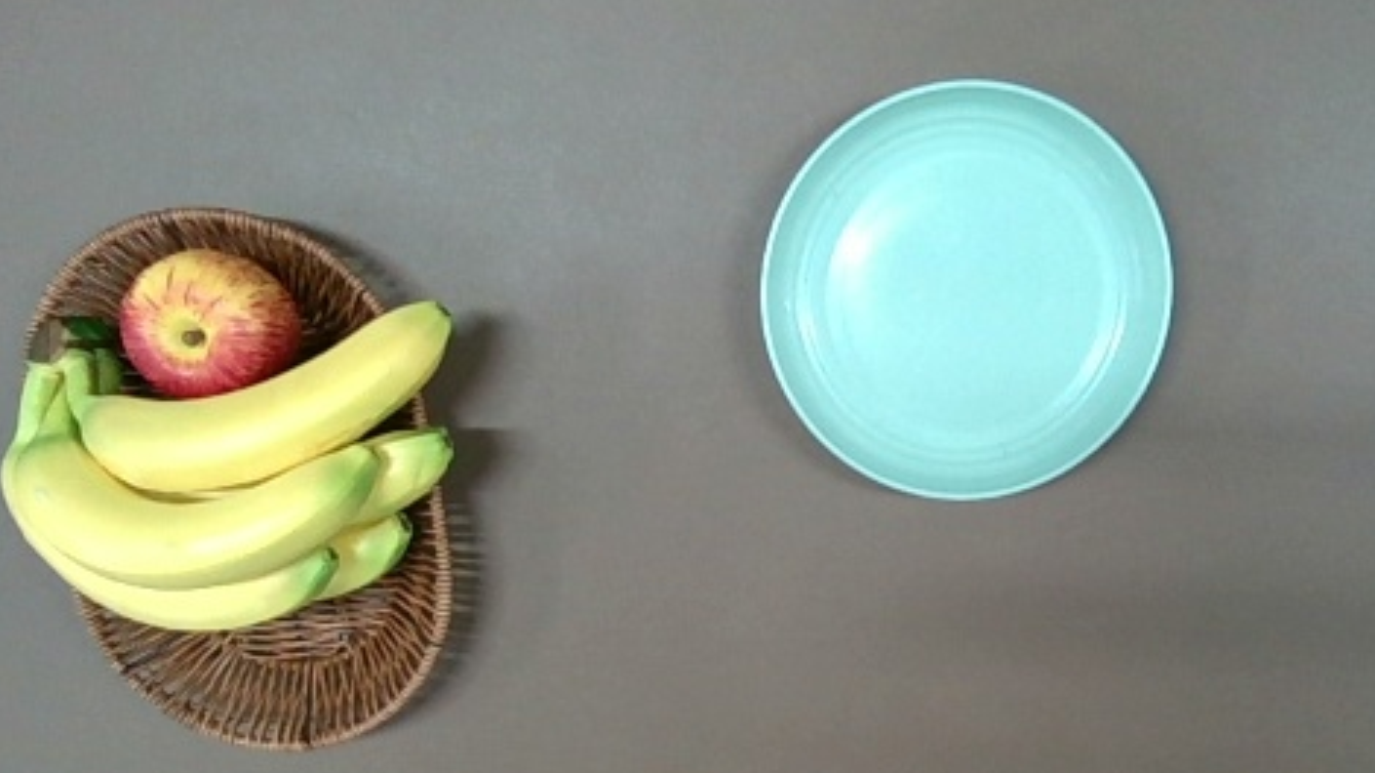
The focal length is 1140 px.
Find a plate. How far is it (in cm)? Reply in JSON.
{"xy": [963, 279], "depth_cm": 56.2}
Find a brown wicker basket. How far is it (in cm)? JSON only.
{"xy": [314, 680], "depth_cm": 61.3}
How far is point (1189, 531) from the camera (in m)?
0.60
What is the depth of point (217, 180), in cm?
56.6
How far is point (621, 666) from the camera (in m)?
0.62
